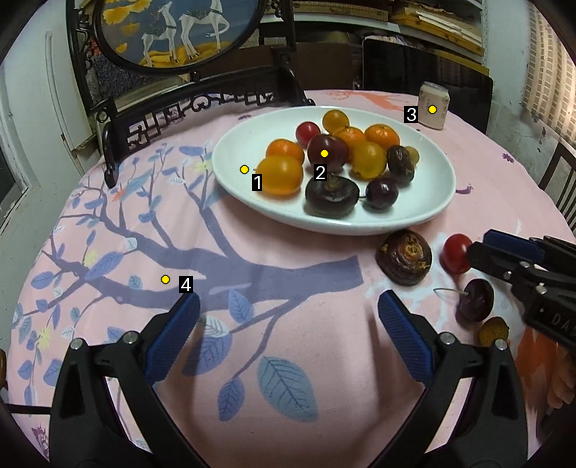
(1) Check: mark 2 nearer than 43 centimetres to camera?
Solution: yes
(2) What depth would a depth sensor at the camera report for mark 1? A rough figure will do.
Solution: I'd estimate 22 centimetres.
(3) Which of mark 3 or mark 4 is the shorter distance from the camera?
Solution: Mark 4, I think.
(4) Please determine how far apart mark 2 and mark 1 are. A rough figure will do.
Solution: 8 centimetres or so.
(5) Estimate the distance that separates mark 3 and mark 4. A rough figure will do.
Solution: It's about 49 centimetres.
